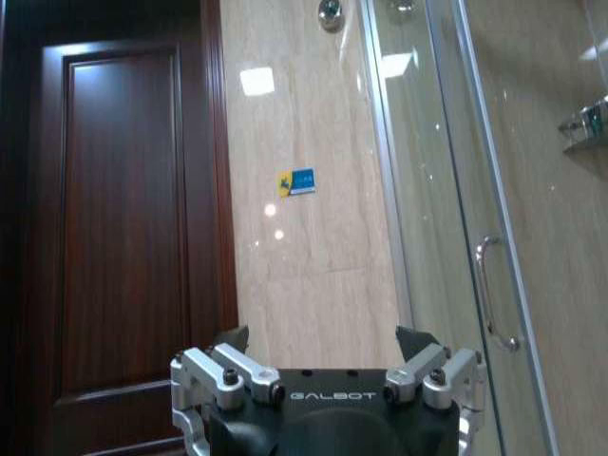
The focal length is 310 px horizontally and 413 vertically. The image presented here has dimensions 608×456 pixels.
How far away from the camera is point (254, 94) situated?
39.37 inches

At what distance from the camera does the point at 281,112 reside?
992 mm

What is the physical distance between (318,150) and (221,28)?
457mm

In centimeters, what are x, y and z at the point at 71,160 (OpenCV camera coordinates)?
(-77.8, -18.0, 101.9)

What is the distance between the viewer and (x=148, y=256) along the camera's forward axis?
38.57 inches

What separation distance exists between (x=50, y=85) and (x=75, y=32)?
0.17 meters

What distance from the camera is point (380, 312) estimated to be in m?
0.89

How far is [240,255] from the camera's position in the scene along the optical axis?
91.8 centimetres

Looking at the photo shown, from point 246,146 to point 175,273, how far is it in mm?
374

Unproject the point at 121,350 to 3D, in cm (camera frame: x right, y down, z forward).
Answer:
(-56.4, 26.9, 93.5)

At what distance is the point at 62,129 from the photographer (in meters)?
1.03

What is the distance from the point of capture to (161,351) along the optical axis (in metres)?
0.94

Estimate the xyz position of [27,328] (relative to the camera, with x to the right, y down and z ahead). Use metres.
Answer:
(-0.845, 0.218, 0.931)

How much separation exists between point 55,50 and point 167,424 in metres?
1.03

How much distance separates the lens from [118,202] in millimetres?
1002

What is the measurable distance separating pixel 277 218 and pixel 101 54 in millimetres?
783

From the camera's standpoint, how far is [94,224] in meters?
0.99

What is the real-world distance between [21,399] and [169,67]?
2.926 ft
